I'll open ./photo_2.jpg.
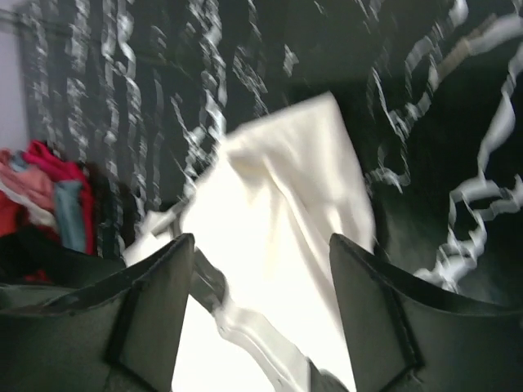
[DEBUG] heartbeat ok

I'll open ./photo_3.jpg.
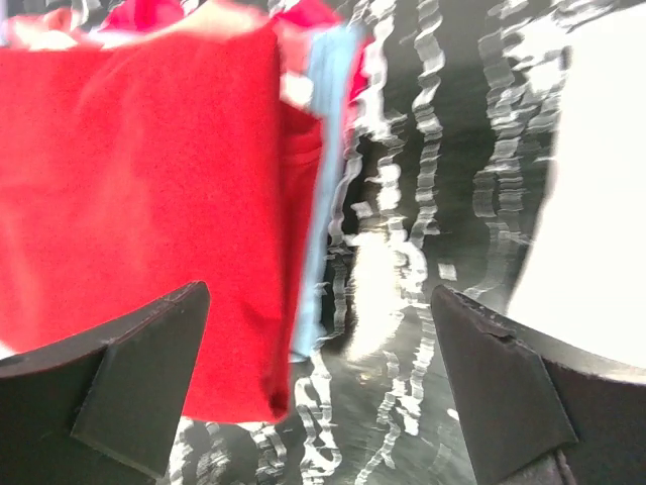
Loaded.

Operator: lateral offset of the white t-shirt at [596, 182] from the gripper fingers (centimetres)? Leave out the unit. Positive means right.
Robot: 15.4
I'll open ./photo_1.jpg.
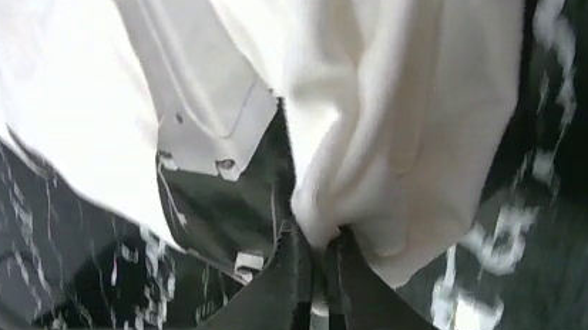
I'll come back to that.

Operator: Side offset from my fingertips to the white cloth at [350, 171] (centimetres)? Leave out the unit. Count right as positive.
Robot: 0.7
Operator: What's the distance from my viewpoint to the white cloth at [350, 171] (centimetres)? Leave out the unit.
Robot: 11.8
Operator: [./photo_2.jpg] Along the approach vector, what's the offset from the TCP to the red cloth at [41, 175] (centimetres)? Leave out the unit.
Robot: 23.6
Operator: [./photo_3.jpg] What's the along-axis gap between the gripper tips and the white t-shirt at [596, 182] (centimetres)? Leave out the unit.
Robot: 8.8
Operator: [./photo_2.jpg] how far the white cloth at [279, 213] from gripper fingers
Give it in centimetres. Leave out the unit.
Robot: 5.6
